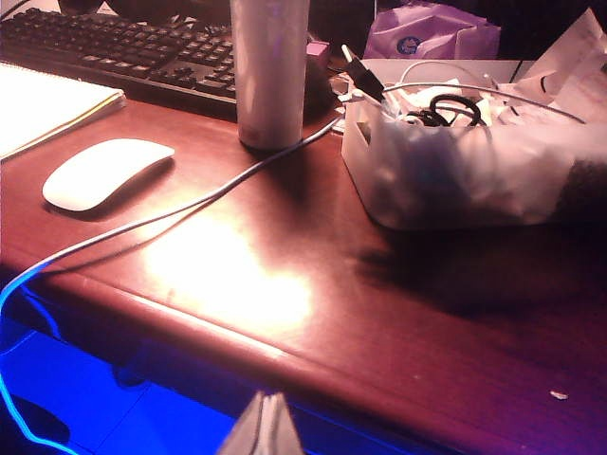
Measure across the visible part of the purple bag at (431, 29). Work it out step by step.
Real span ≈ 15.2 cm
Edges: (371, 29), (499, 30)
Span in pixels = √((499 - 371)² + (30 - 29)²) = 128 px
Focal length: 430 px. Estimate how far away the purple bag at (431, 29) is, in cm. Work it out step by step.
Depth = focal length × real span / span in pixels = 430 × 15.2 / 128 = 51.1 cm
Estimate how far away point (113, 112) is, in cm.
47.2
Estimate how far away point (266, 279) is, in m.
0.280
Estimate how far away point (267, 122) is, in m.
0.405
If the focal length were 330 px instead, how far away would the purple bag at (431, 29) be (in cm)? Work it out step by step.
Depth = focal length × real span / span in pixels = 330 × 15.2 / 128 = 39.2 cm
